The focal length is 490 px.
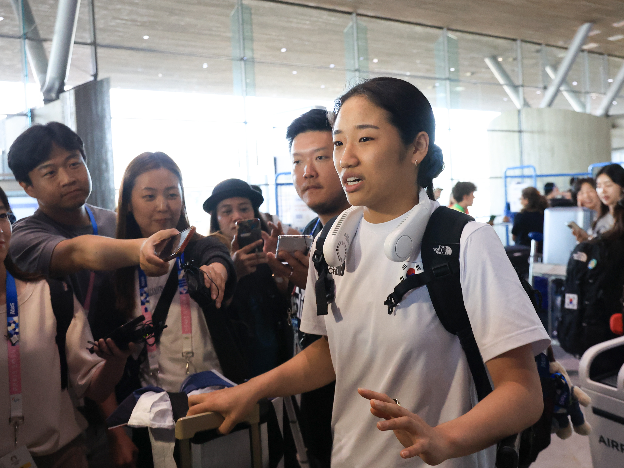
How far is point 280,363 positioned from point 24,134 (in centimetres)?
133

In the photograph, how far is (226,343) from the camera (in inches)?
65.6

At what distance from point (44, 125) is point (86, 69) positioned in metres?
6.14

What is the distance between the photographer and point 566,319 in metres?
3.13

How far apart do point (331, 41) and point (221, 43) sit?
2.22m

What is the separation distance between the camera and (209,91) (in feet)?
27.7

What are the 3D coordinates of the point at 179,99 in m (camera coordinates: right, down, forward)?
(-2.16, -2.19, 7.95)

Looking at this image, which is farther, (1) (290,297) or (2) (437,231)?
(1) (290,297)

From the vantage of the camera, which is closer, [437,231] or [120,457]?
[437,231]

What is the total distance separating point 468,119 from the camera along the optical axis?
11.4 metres

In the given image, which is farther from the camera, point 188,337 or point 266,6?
point 266,6

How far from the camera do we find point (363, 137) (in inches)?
41.4

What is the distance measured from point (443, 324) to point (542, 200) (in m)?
5.93

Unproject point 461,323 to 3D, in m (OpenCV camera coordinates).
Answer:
(0.29, 0.18, 0.96)

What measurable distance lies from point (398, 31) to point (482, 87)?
2.67 metres

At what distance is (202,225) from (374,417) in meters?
1.73

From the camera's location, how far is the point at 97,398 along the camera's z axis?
1.50 m

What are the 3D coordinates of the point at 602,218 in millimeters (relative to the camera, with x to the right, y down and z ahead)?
(2321, -122, 3940)

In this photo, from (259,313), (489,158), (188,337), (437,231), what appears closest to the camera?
(437,231)

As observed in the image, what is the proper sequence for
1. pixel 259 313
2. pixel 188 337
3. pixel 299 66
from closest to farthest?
pixel 188 337 < pixel 259 313 < pixel 299 66

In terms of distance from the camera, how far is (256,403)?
119cm

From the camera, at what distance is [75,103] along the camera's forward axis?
537 centimetres

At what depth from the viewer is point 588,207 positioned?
478 cm
